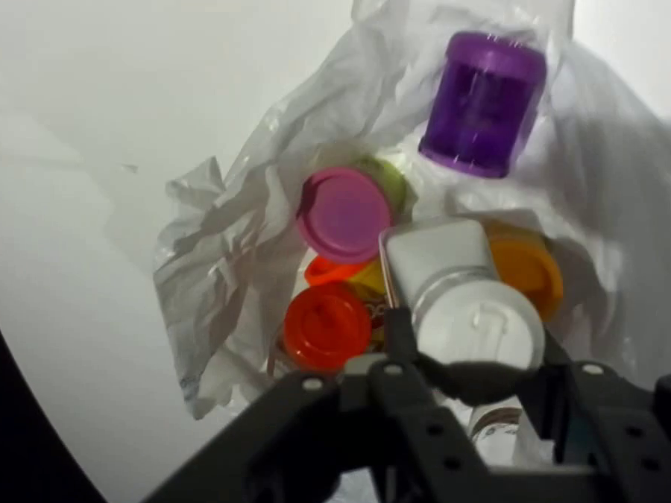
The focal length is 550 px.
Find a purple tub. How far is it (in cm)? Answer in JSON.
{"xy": [483, 112], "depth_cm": 24.6}
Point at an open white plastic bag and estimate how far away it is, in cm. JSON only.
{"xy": [637, 178], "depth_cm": 27.0}
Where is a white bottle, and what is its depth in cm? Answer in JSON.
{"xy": [438, 250], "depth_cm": 17.5}
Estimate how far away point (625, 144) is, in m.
0.27
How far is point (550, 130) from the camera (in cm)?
27.6
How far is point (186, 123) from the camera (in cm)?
34.4
